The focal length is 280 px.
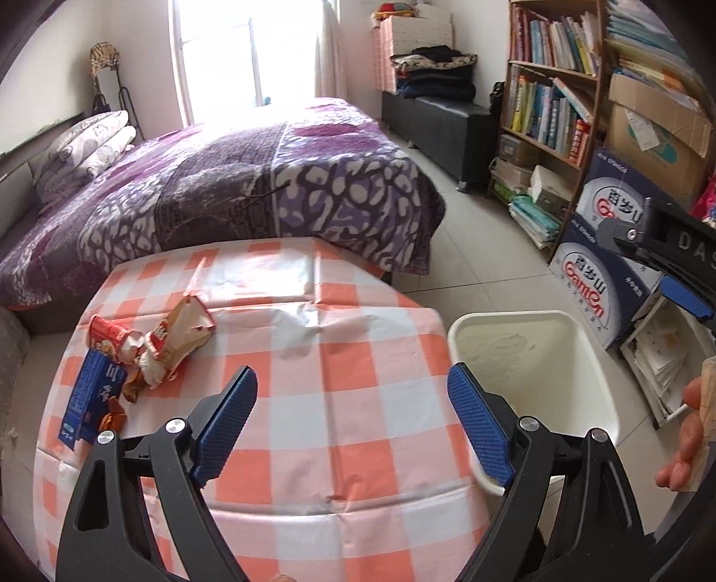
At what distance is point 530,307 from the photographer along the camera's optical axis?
67.1cm

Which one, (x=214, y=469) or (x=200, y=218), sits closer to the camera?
(x=214, y=469)

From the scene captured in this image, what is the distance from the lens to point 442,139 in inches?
44.85

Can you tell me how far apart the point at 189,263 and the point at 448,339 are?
0.420m

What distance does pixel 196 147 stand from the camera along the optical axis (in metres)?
0.704

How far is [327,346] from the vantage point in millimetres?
296

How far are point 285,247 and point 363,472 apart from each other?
0.349m

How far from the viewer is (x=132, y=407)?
237 mm

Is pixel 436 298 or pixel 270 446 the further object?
pixel 436 298

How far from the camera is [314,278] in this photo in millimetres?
384

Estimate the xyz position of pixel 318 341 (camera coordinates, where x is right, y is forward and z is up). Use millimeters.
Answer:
(-37, 298, -49)

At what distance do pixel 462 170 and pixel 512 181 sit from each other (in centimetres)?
23.8

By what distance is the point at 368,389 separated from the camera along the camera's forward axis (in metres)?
0.265

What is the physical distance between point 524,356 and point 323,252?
373 mm

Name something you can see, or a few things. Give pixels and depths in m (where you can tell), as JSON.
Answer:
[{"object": "blue carton", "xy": [92, 399]}, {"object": "purple cover", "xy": [224, 197], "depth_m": 0.448}, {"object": "white bin", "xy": [528, 354], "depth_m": 0.376}, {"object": "orange-checked table", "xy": [313, 340], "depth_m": 0.298}]

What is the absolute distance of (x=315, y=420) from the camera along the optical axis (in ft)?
0.796

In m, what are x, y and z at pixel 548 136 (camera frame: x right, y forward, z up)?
(0.710, 0.682, 0.580)

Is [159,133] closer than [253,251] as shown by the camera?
No
